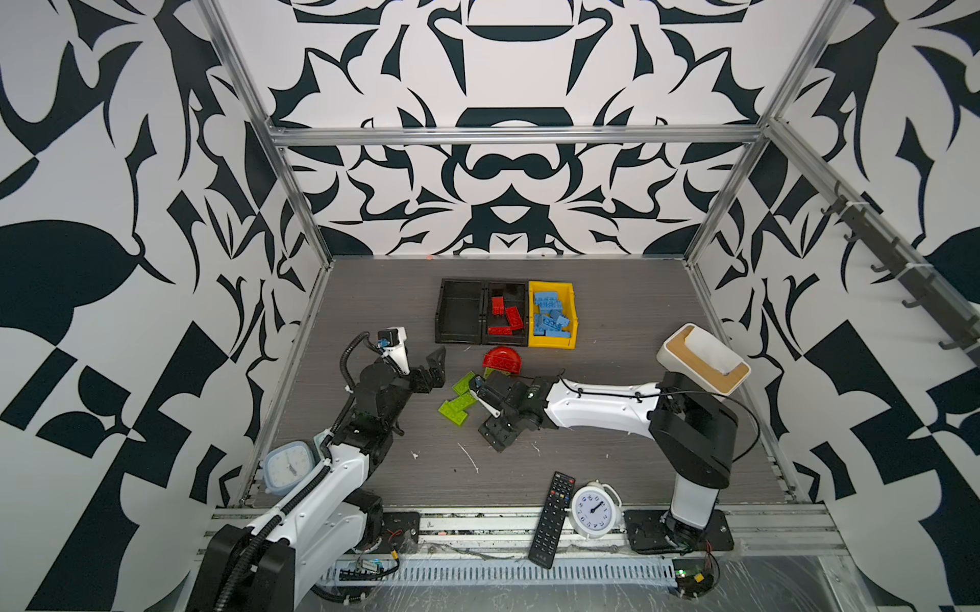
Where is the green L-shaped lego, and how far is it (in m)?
(456, 409), 0.892 m
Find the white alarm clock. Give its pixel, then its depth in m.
(595, 511), 0.758 m
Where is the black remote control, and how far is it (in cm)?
(559, 493), 79.2 cm
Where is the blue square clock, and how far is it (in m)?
(284, 464), 0.809 m
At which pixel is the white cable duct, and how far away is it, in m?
(401, 572), 0.716 m
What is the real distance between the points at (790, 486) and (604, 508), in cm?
44.9
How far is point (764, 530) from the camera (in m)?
0.772
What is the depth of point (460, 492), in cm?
80.9
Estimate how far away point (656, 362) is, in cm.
100.9
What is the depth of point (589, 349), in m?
1.035
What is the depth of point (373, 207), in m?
1.141
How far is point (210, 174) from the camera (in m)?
0.787
